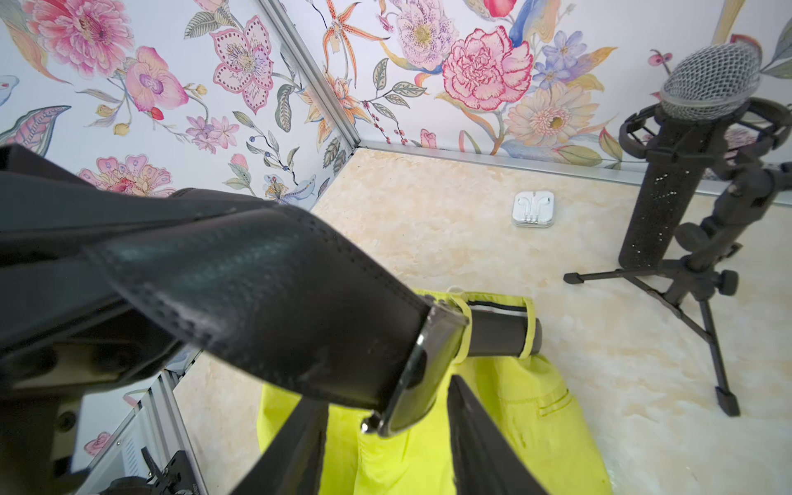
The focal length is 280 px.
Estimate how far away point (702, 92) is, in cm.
20.6
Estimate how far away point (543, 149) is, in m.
0.495
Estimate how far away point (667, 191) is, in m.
0.261
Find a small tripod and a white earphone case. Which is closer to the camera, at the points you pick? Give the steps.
Small tripod: pixel (701, 279), depth ≈ 24.8 cm
White earphone case: pixel (533, 208), depth ≈ 43.9 cm
Compare the depths: 24.8 < 43.9
Closer to the camera: small tripod
